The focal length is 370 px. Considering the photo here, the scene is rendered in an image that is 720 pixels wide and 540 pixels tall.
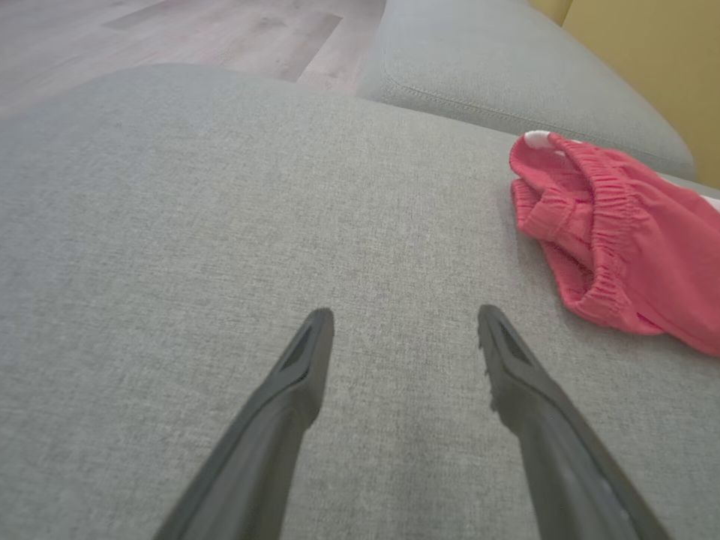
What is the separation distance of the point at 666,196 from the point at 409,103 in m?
0.408

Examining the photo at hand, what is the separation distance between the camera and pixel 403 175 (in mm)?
243

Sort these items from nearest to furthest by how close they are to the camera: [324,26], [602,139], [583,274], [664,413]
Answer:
[664,413] → [583,274] → [602,139] → [324,26]

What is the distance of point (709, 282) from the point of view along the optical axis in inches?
5.99

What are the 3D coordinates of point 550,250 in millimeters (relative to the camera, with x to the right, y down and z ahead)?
(105, -11, 193)

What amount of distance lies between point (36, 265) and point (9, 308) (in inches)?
0.92

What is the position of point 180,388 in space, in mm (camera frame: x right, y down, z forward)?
(-63, 42, 134)

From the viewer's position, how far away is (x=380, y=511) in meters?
0.114

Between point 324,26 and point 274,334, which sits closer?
point 274,334

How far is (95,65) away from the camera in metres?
1.145

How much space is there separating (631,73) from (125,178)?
106.6cm

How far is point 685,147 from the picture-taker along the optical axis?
549mm

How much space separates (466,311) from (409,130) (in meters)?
0.190

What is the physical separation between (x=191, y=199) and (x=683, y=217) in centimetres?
24.5

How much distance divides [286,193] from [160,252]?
0.071 metres

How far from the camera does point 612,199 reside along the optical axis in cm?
16.2

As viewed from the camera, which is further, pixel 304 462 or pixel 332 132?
pixel 332 132

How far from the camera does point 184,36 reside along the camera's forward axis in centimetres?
142.7

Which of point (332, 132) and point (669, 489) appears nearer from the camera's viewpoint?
point (669, 489)

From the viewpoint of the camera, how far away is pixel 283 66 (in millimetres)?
1385

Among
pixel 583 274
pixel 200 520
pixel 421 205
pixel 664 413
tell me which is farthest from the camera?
pixel 421 205

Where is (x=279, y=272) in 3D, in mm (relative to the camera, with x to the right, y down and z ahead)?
(-36, 1, 173)

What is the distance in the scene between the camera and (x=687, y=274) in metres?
0.155
